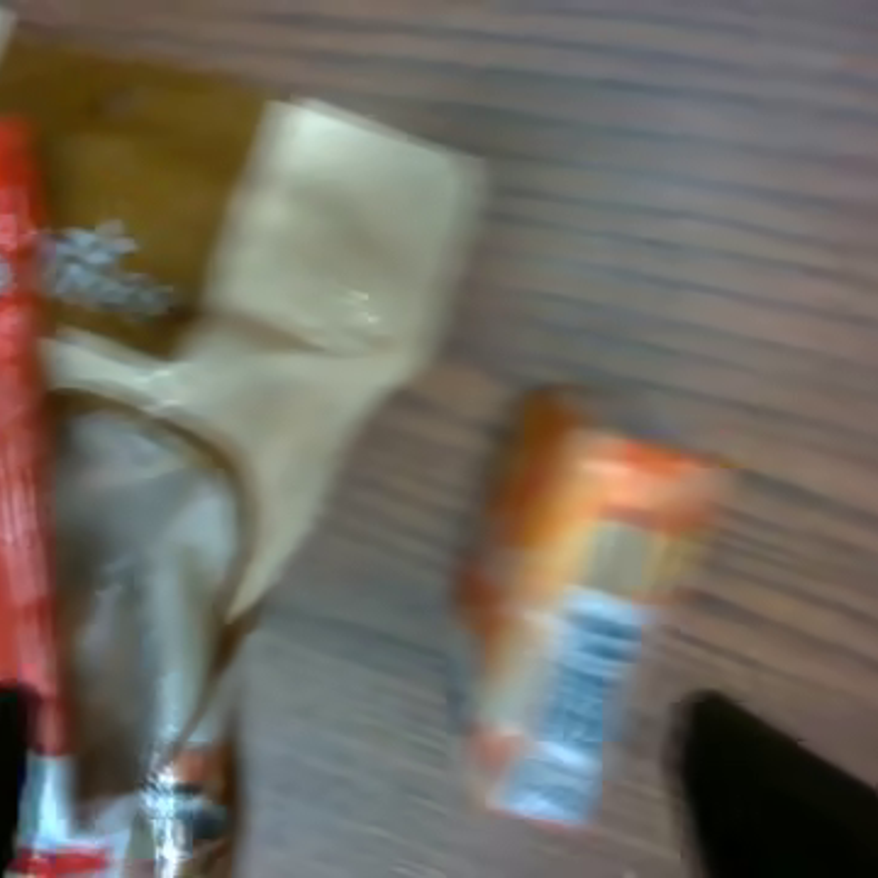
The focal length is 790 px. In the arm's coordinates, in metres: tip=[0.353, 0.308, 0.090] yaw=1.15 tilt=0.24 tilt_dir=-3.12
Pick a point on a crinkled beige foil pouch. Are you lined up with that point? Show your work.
Crinkled beige foil pouch: at (318, 245)
Going straight down, the gripper lands at: (404, 500)
Gap right in the picture ~ -0.018 m
Gap up in the picture ~ 0.058 m
Picture right, in the arm's axes = (cos(yaw), sin(yaw)) = (cos(1.15), sin(1.15)) = (0.408, 0.913)
Picture up, in the arm's axes = (-sin(yaw), cos(yaw)) = (-0.913, 0.408)
Move = gap right * picture right + gap up * picture up = -0.018 * (0.408, 0.913) + 0.058 * (-0.913, 0.408) = (-0.060, 0.007) m
Target = tip + move = (0.353, 0.308) + (-0.060, 0.007) = (0.293, 0.315) m
Distance to move = sqrt((-0.060)**2 + 0.007**2) = 0.060 m
Lined up (within 0.02 m)? 0.060 >= 0.02, so no
